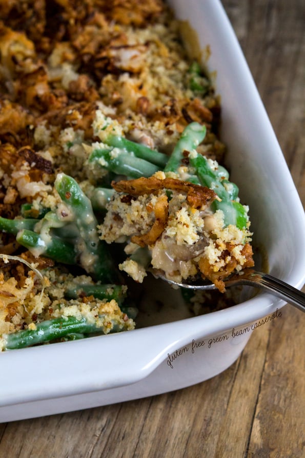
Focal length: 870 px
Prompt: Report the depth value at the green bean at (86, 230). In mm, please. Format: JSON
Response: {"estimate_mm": 356}

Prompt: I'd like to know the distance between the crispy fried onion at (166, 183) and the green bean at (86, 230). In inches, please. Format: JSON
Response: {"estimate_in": 1.6}

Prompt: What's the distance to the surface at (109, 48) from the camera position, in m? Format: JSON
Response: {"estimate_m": 0.445}

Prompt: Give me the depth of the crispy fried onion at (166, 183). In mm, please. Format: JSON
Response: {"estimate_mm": 338}

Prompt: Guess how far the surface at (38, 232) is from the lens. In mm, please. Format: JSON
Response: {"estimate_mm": 355}

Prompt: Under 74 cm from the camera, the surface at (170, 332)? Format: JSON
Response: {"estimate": true}

